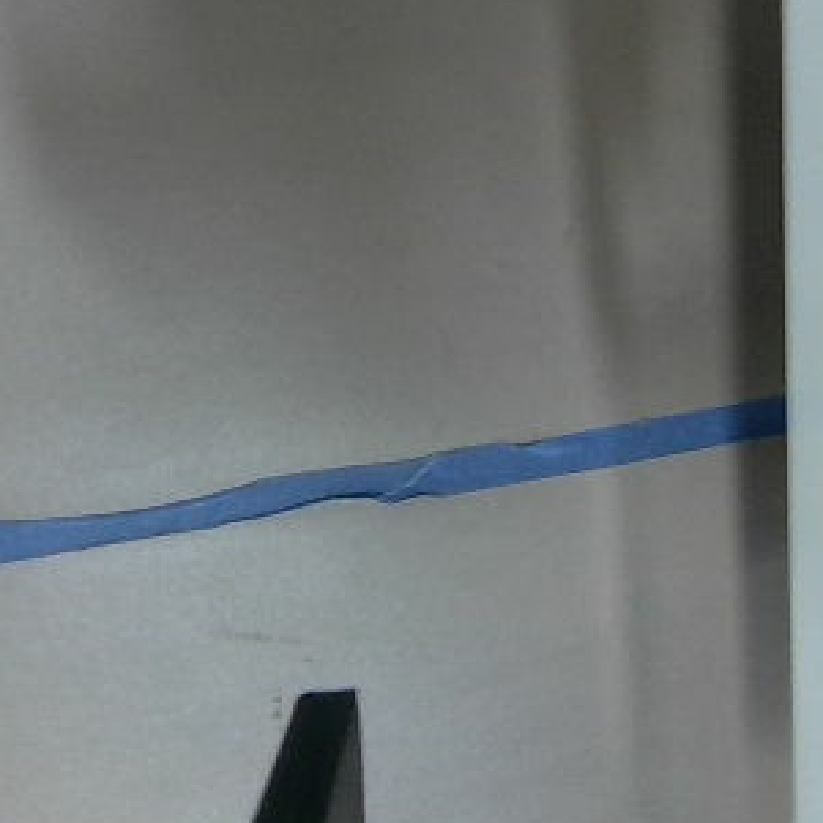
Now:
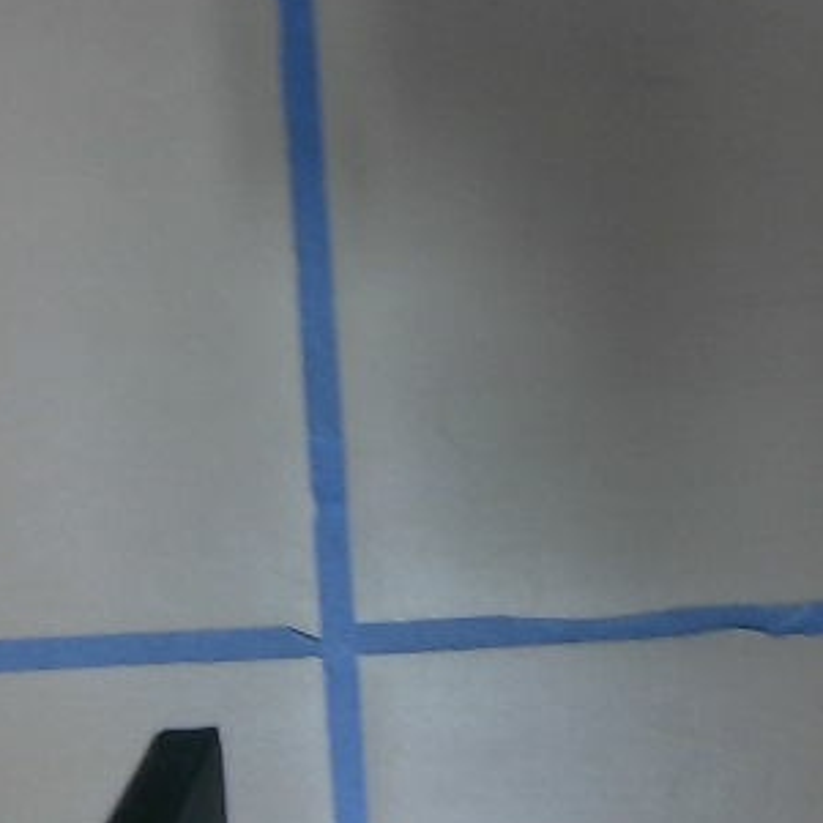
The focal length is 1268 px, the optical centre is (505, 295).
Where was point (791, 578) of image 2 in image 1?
[408, 427]
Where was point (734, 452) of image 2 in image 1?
[309, 267]
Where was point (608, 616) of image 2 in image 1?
[160, 504]
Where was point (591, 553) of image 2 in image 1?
[123, 423]
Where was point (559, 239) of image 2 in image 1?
out of view
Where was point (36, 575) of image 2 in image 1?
out of view
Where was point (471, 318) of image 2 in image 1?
out of view
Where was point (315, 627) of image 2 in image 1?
out of view
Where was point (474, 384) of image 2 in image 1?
out of view
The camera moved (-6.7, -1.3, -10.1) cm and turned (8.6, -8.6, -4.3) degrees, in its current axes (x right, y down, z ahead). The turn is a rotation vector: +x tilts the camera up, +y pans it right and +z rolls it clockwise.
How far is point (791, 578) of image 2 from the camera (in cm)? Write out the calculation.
In image 1: (408, 427)
Lens distortion: small
With the camera's turn undone = (408, 427) rotated by (-8.6, 8.6, 4.3) degrees = (582, 623)
Shift in x = 582 − 791 = -209 px
Pixels from centre = 582 − 505 = 77 px
Depth = (focal length × move right − pixels from centre × move ahead) / shift = (1268 × (-6.7) − 77 × (-10.1)) / (-209) = (-8495.6 − (-777.7)) / (-209) = -7717.9 / (-209) = 36.9 cm
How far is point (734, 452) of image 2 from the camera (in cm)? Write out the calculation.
In image 1: (309, 267)
Lens distortion: small
With the camera's turn undone = (309, 267) rotated by (-8.6, 8.6, 4.3) degrees = (496, 450)
Shift in x = 496 − 734 = -238 px
Pixels from centre = 496 − 505 = -9 px
Depth = (focal length × move right − pixels from centre × move ahead) / shift = (1268 × (-6.7) − (-9) × (-10.1)) / (-238) = (-8495.6 − 90.9) / (-238) = -8586.5 / (-238) = 36.1 cm
